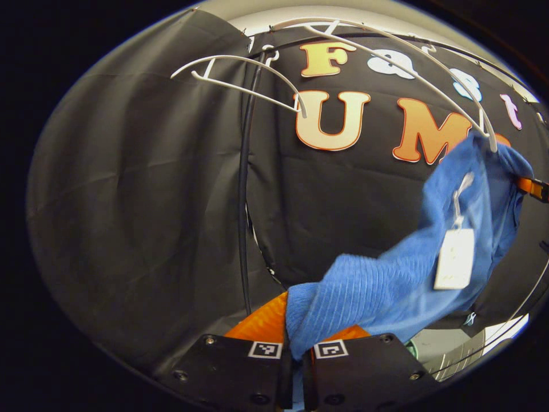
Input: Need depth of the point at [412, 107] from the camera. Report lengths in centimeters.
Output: roughly 42.1 centimeters
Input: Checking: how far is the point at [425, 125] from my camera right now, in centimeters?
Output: roughly 41.8 centimeters
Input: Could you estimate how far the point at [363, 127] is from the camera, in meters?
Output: roughly 0.567 meters
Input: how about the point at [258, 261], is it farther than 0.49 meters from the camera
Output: yes
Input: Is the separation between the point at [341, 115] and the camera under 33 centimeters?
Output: no
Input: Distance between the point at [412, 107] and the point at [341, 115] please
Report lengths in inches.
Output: roughly 11.4 inches
